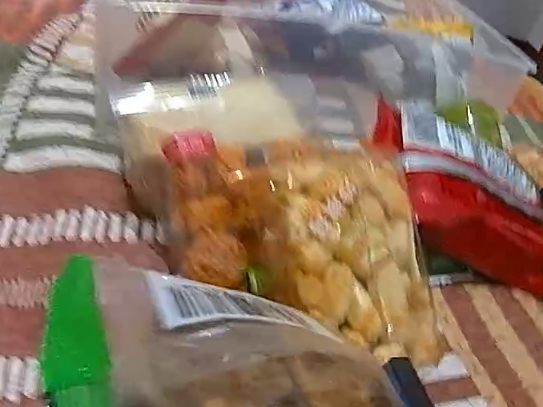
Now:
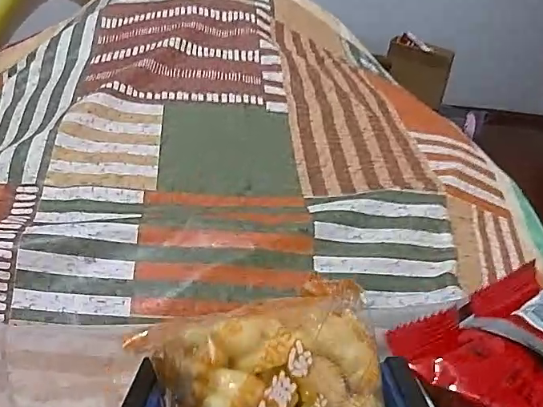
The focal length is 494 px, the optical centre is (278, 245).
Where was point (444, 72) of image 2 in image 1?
out of view
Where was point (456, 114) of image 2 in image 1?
hidden
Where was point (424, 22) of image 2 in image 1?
out of view
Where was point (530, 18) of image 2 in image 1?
out of view
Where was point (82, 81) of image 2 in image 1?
out of view
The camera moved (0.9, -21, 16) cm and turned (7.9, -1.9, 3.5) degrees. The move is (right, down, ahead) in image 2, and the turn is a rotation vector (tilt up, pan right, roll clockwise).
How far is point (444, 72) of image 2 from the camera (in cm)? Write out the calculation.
Same point in image 1: out of view, so can't triangulate
Depth by eye ~ 136.0 cm
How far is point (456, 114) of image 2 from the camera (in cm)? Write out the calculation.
Same point in image 1: hidden, so can't triangulate
Depth by eye ~ 146.4 cm
